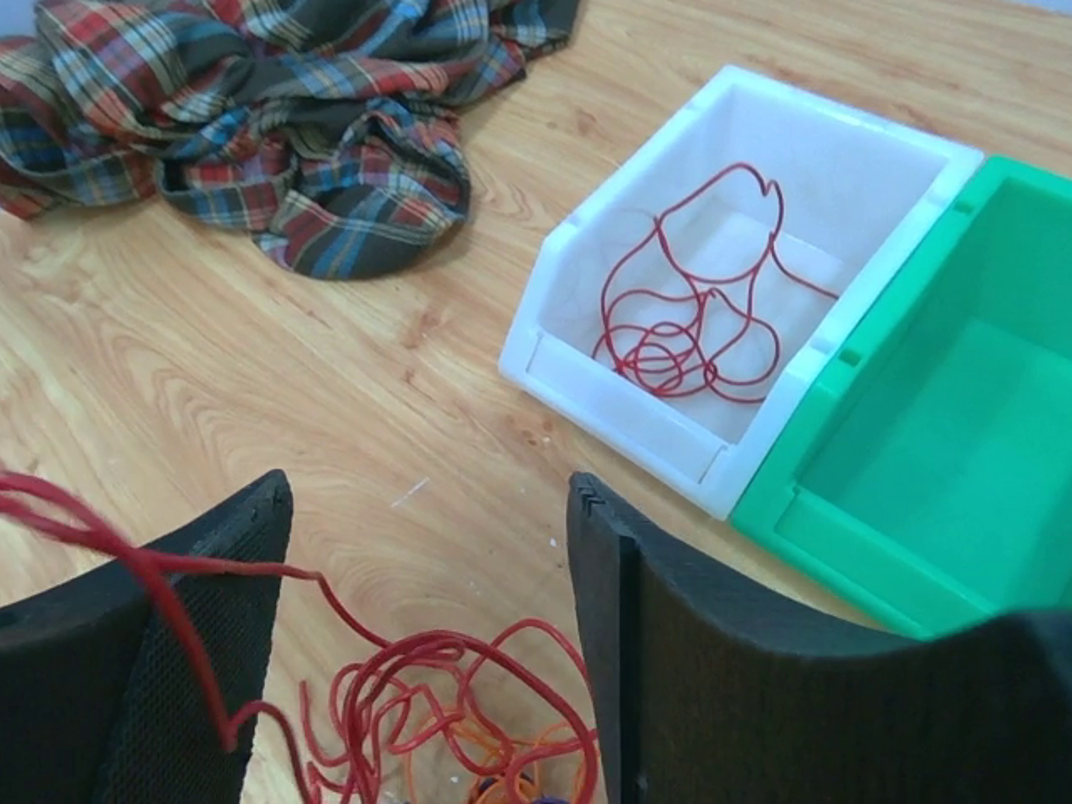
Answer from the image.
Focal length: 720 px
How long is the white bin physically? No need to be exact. 186mm
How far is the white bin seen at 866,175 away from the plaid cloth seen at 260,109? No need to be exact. 320mm
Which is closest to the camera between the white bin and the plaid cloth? the white bin
